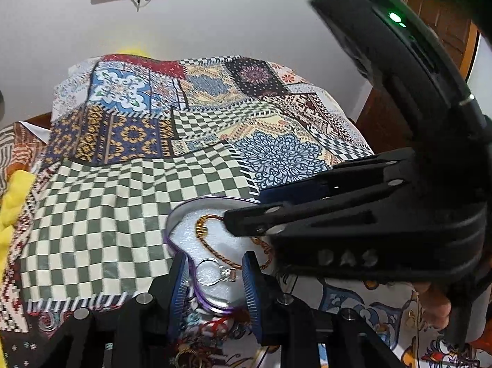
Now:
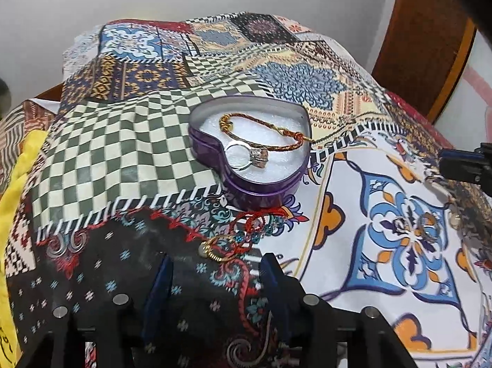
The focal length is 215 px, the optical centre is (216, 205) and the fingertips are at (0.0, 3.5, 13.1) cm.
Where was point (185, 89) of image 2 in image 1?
[168, 160]
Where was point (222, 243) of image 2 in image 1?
[191, 342]
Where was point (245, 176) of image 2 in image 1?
[213, 292]
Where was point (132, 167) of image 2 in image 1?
[112, 263]
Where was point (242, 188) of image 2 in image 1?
[210, 304]
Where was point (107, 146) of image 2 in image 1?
[89, 234]
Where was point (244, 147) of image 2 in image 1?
[215, 264]
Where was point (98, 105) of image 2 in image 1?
[82, 168]
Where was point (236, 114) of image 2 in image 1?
[213, 216]
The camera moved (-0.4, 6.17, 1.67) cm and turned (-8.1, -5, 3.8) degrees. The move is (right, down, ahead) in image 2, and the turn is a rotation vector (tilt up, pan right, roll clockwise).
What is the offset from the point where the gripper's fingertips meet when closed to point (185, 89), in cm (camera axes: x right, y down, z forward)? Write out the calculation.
In image 1: (168, 160)
Lens distortion: too large to triangulate
Depth by eye ~ 26.8 cm
Right of the camera ~ -4.4 cm
Down from the camera ~ -16.2 cm
From the fingertips = (right, down, depth) - fingertips = (-4.4, -16.2, 26.8) - (0.0, 3.5, 13.1) = (-4.4, -19.7, 13.7) cm
Would closing now pinch that exact spot? no
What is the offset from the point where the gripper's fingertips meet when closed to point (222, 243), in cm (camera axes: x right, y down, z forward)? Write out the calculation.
In image 1: (191, 342)
Lens distortion: too large to triangulate
Depth by eye ~ 14.0 cm
Right of the camera = (x - centre x) * depth / focal length = (222 - 216) * 14.0 / 215 = 0.4 cm
Down from the camera = (y - centre y) * depth / focal length = (243 - 205) * 14.0 / 215 = 2.5 cm
From the fingertips = (right, down, depth) - fingertips = (0.4, 2.5, 14.0) - (0.0, 3.5, 13.1) = (0.4, -1.0, 0.9) cm
Would closing now pinch that exact spot? maybe
